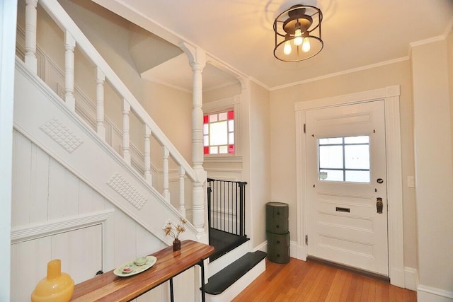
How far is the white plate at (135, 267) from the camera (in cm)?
139.8
